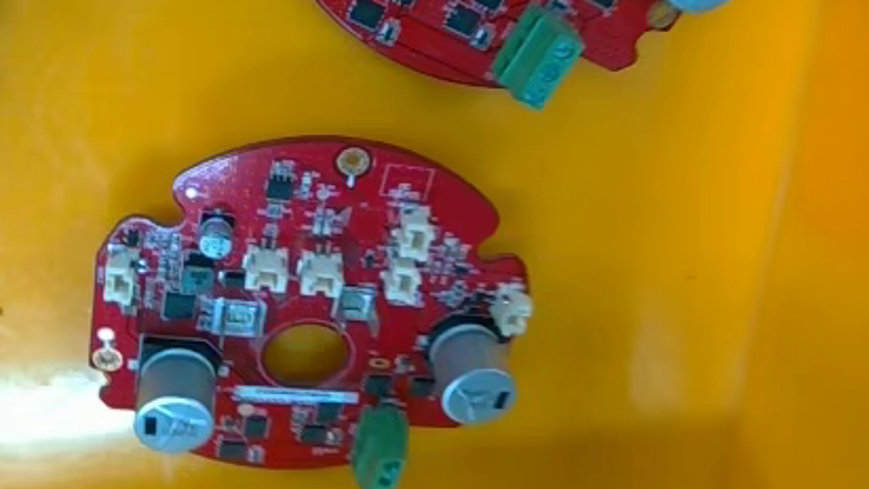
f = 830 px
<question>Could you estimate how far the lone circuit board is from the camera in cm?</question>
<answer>~17.6 cm</answer>
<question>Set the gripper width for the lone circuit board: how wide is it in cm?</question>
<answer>~8.8 cm</answer>
